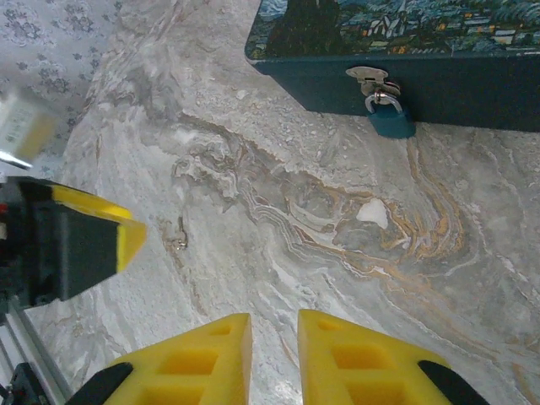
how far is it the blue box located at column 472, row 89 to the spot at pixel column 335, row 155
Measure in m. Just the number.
0.103

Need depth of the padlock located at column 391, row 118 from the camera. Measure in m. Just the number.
0.198

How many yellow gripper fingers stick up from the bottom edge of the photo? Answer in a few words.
Two fingers

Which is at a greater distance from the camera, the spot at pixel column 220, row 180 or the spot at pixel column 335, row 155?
spot at pixel column 220, row 180

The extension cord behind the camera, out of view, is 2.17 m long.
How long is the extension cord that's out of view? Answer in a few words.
2.17 m

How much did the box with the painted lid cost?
I can't tell the box's price from the photo.

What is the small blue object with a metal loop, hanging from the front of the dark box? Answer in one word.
Padlock

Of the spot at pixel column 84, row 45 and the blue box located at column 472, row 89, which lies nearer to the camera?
blue box located at column 472, row 89

